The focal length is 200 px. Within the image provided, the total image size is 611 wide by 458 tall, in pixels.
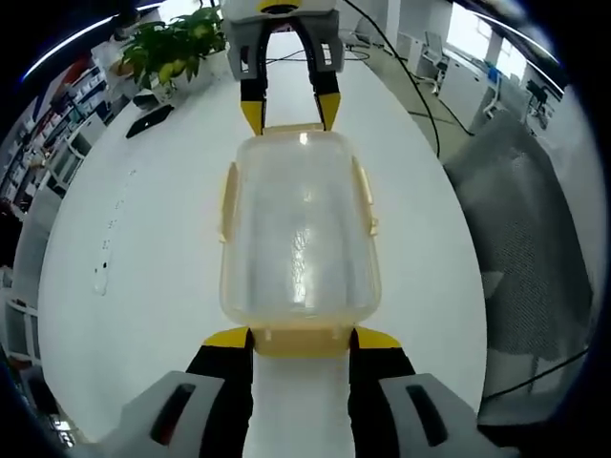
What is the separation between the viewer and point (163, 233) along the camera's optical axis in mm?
237

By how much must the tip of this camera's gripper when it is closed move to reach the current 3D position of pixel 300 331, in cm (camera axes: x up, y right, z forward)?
(-0.6, 0.1, -1.3)

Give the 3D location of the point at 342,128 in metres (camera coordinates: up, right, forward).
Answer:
(0.186, 0.068, 0.307)

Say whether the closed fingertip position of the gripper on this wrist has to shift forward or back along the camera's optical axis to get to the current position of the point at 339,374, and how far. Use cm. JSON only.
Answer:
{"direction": "forward", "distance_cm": 3.8}

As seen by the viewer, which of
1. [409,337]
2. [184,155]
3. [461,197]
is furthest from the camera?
[184,155]

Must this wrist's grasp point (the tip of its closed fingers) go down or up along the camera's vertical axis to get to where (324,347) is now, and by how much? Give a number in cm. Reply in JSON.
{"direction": "down", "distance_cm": 1.8}

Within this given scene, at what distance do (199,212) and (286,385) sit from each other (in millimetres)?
236

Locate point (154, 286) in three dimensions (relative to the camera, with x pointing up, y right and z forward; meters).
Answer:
(-0.066, -0.193, 0.205)

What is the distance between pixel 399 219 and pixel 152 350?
35.5 cm

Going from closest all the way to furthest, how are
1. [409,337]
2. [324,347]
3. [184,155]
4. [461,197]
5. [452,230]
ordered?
[324,347] < [409,337] < [452,230] < [461,197] < [184,155]

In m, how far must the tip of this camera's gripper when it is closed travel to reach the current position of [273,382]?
0.105

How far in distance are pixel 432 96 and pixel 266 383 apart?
374.7 cm

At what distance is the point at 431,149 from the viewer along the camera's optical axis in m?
0.289

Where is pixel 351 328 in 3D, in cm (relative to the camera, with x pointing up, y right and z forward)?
(-5.6, 3.0, 11.0)

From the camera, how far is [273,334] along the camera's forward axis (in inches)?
4.35

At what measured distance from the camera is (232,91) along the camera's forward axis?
408 millimetres

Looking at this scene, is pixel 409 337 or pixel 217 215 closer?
pixel 409 337

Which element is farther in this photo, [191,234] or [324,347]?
[191,234]

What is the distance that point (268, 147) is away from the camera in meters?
0.189

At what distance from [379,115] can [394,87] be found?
2947 mm

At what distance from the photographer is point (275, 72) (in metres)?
0.454

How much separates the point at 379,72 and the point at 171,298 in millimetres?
3896

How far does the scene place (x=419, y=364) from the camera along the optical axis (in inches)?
6.24

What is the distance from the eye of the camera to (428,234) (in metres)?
0.220

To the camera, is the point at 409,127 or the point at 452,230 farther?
the point at 409,127

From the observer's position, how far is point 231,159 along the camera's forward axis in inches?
11.24

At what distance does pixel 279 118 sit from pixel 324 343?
36.1 cm
